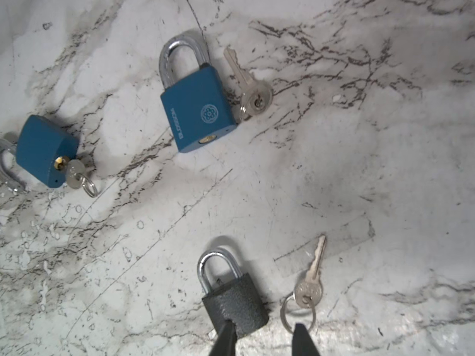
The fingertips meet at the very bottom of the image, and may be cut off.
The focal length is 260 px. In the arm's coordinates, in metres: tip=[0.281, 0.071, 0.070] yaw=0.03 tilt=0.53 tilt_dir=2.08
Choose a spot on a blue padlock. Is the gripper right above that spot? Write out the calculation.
Blue padlock: at (193, 99)
Going straight down, the gripper lands at: (290, 283)
Gap right in the image: about -0.051 m
Gap up in the image: about 0.099 m
Image right, in the arm's axes = (cos(yaw), sin(yaw)) = (cos(0.03), sin(0.03)) = (1.000, 0.030)
Image up, in the arm's axes = (-sin(yaw), cos(yaw)) = (-0.030, 1.000)
Move = gap right * image right + gap up * image up = -0.051 * (1.000, 0.030) + 0.099 * (-0.030, 1.000) = (-0.054, 0.097) m
Target = tip + move = (0.281, 0.071) + (-0.054, 0.097) = (0.227, 0.168) m
Distance to move = sqrt((-0.054)^2 + 0.097^2) = 0.111 m
Lined up (within 0.02 m)? 0.111 >= 0.02, so no
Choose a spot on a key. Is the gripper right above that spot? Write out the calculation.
Key: at (309, 290)
Going straight down, the gripper lands at: (290, 283)
Gap right in the image: about 0.012 m
Gap up in the image: about -0.002 m
Image right, in the arm's axes = (cos(yaw), sin(yaw)) = (cos(0.03), sin(0.03)) = (1.000, 0.030)
Image up, in the arm's axes = (-sin(yaw), cos(yaw)) = (-0.030, 1.000)
Move = gap right * image right + gap up * image up = 0.012 * (1.000, 0.030) + (-0.002) * (-0.030, 1.000) = (0.012, -0.002) m
Target = tip + move = (0.281, 0.071) + (0.012, -0.002) = (0.293, 0.069) m
Distance to move = sqrt(0.012^2 + (-0.002)^2) = 0.012 m
Lined up (within 0.02 m)? 0.012 < 0.02, so yes
